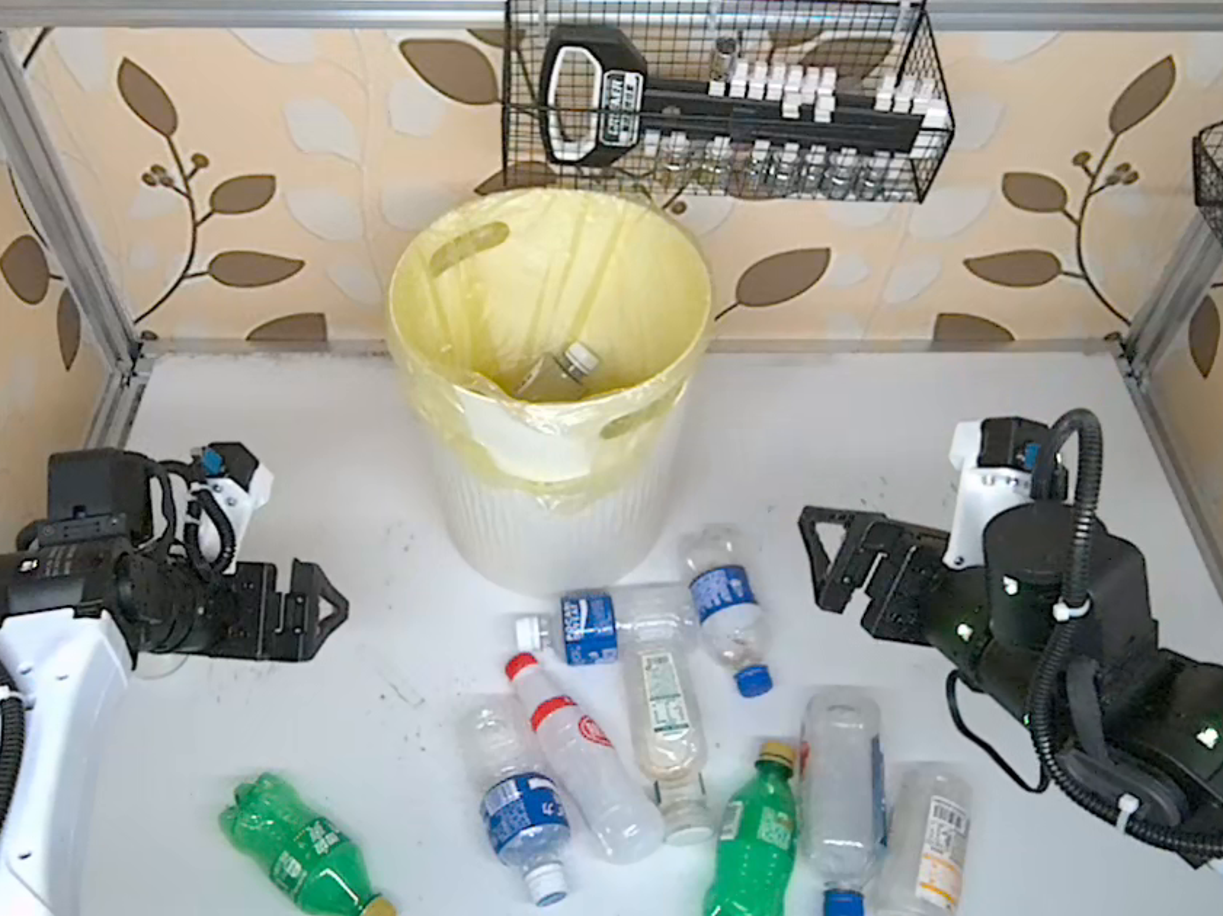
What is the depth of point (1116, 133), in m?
1.044
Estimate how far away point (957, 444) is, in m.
0.637
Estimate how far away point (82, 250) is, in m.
1.139
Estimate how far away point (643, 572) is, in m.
1.040
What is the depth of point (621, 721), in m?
0.932
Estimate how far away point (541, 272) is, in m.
1.000
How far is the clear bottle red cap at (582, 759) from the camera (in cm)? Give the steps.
Opposite edges: (526, 652), (638, 866)
Real size ≈ 20.7 cm
Size in the image = √((638 − 526)² + (866 − 652)²) = 242 px
Focal length ≈ 1070 px
Distance = focal length × real size ÷ size in the image = 1070 × 20.7 ÷ 242 = 91.5 cm
